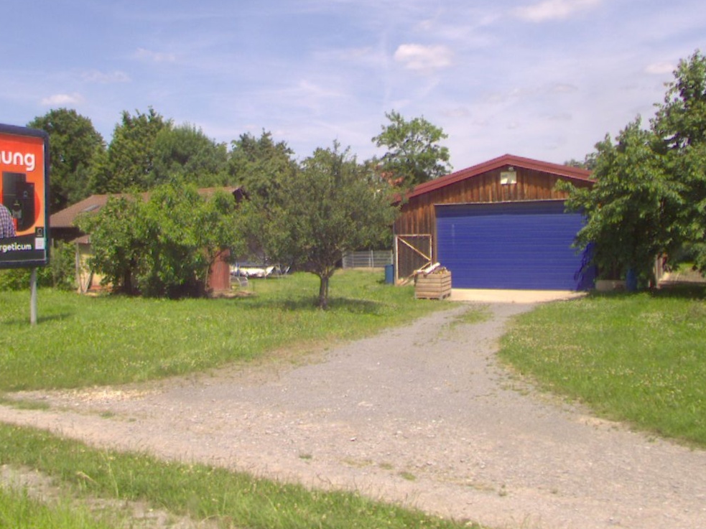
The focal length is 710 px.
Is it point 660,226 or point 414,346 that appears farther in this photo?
point 660,226

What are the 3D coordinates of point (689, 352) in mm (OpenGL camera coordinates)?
(4986, -1259, -10983)

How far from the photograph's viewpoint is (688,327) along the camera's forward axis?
45.8ft

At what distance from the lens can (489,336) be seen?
15272mm

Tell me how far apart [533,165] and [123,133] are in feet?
119

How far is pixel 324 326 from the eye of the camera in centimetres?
1621

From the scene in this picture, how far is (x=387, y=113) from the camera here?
61913mm

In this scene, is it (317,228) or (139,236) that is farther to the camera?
(139,236)

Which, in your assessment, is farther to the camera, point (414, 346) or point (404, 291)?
point (404, 291)

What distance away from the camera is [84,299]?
66.9 feet

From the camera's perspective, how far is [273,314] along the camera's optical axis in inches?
685

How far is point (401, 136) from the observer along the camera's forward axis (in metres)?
60.0

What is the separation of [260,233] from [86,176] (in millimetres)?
42729

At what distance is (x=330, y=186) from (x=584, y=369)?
926 centimetres

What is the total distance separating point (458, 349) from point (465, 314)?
19.7ft

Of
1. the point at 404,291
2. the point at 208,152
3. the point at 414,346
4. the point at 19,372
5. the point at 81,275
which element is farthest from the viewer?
the point at 208,152

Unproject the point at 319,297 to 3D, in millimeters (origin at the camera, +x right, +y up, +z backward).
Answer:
(-1096, -1014, -22499)

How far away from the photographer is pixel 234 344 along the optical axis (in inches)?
507

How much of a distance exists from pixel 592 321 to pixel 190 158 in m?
40.1

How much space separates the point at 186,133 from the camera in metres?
51.0

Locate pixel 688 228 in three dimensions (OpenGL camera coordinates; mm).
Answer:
(9032, 957, -19903)

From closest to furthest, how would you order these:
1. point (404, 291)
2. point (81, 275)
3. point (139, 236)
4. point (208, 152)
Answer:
point (139, 236)
point (81, 275)
point (404, 291)
point (208, 152)

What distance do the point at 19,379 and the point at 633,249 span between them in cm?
1803
